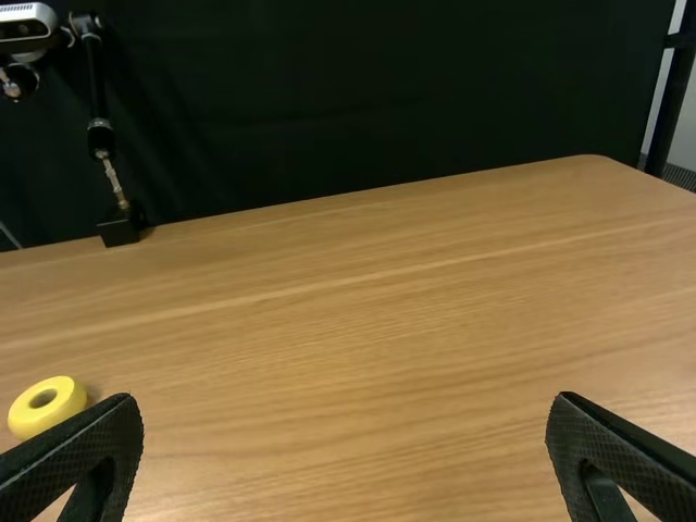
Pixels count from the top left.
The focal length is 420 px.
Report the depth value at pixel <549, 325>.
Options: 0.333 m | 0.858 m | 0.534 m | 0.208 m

0.333 m

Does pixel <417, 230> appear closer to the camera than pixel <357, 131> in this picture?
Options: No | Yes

Yes

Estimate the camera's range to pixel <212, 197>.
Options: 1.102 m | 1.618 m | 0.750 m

0.750 m

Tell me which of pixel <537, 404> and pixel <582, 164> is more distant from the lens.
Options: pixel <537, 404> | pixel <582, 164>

pixel <582, 164>

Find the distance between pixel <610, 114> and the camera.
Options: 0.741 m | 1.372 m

0.741 m

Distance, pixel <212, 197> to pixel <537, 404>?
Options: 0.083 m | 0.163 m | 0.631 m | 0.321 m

0.631 m

